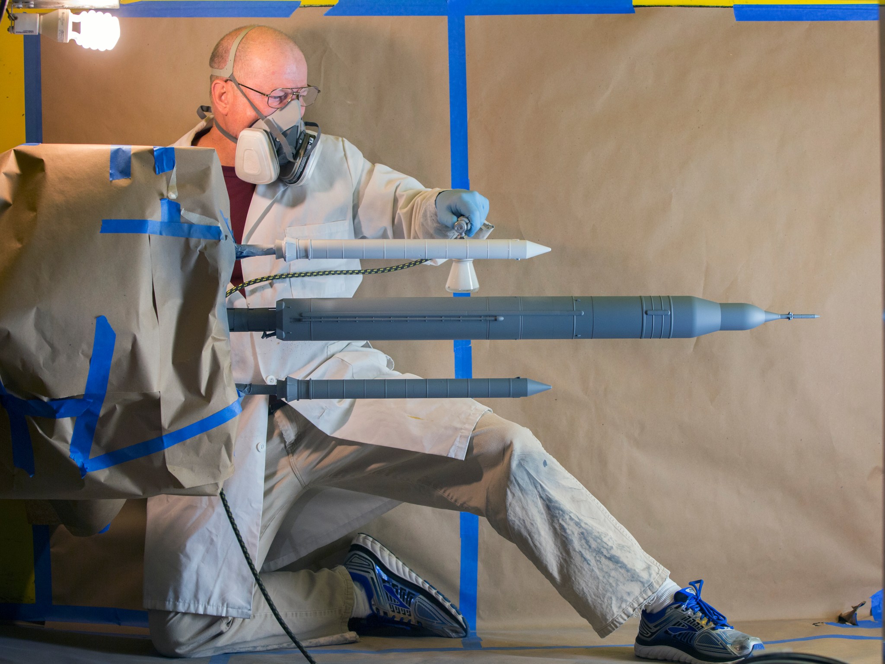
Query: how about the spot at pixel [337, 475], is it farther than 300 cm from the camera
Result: No
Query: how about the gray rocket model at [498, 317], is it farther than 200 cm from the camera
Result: No
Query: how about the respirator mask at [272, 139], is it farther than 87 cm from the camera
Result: Yes
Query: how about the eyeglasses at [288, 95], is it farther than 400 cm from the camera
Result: No
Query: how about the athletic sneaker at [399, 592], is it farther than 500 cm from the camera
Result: No
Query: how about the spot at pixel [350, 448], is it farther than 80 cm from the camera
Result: Yes
